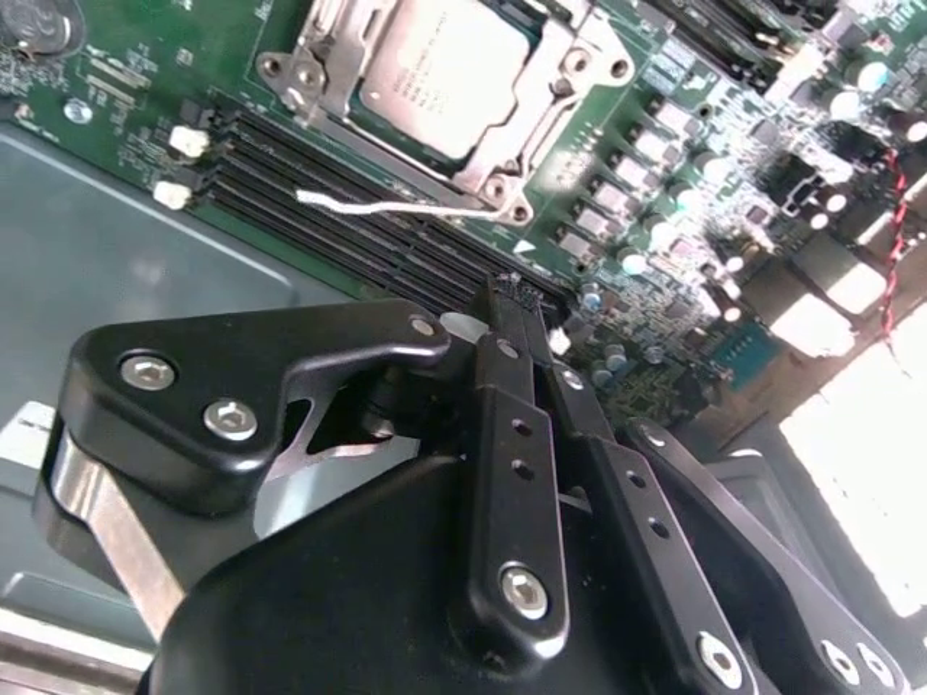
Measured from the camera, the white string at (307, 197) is 20.2 cm away.
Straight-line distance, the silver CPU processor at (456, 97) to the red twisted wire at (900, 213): 13.7 cm.
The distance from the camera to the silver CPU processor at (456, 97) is 17.7 cm.
